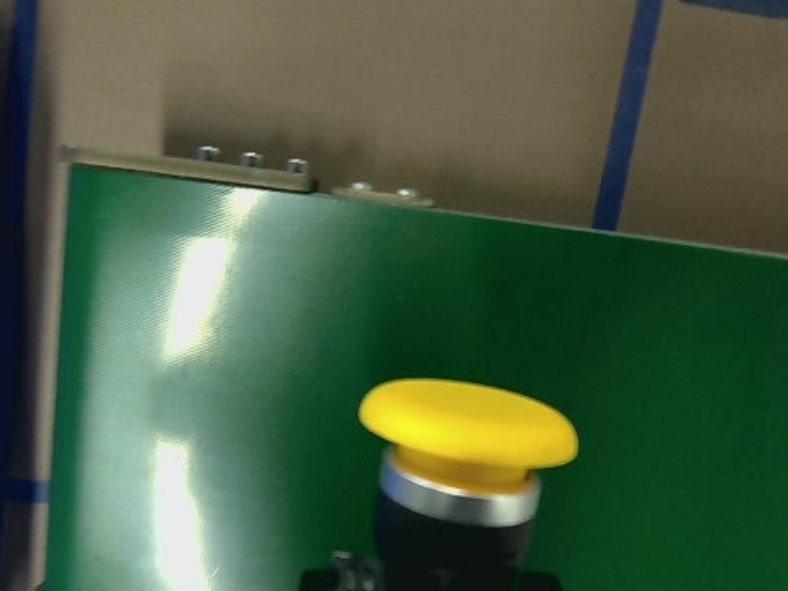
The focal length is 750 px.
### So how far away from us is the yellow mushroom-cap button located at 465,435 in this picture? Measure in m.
0.136 metres

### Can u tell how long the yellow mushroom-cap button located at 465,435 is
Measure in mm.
42 millimetres

